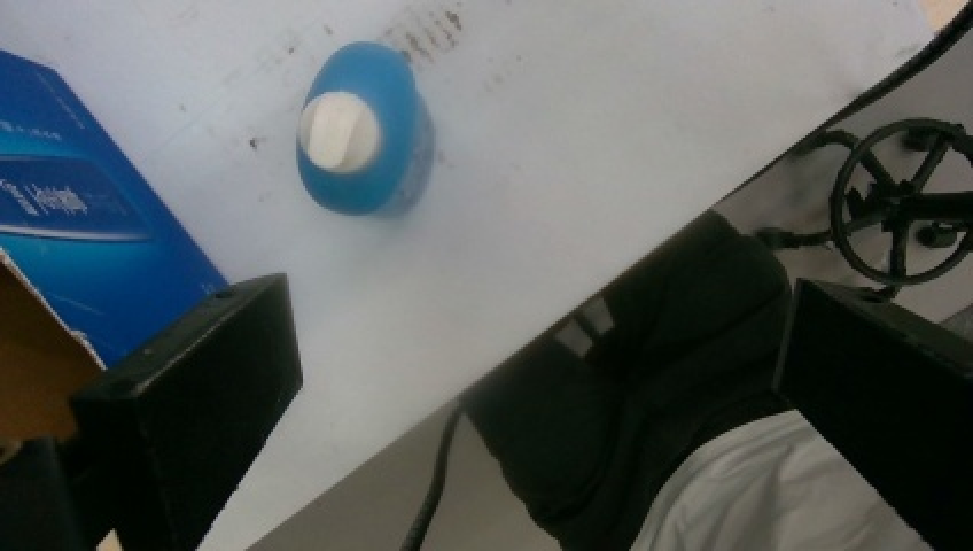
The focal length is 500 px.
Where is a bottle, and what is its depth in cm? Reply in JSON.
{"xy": [366, 132], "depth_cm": 20.6}
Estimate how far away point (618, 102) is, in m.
0.396
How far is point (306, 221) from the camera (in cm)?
39.3
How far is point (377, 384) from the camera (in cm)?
41.5
